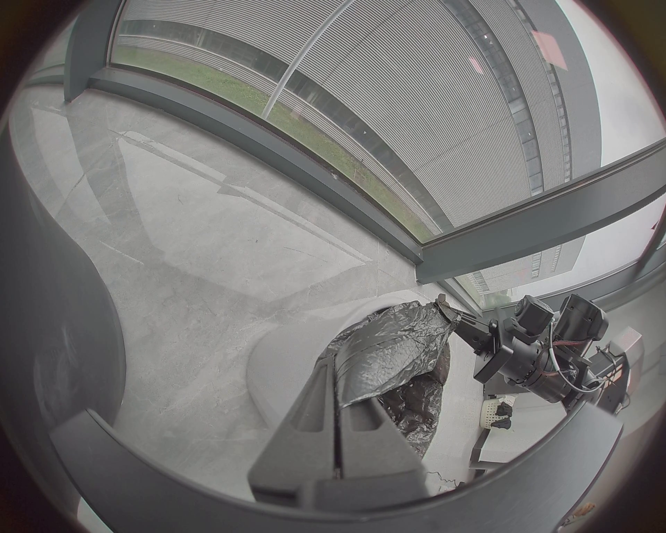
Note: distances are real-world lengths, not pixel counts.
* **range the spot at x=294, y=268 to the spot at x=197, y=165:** 293 mm
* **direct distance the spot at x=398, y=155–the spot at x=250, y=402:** 639 mm
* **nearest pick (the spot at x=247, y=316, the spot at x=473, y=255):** the spot at x=247, y=316
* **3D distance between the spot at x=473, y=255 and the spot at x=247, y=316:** 687 mm
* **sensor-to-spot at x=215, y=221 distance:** 283 mm
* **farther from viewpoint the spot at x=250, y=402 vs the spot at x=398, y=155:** the spot at x=398, y=155
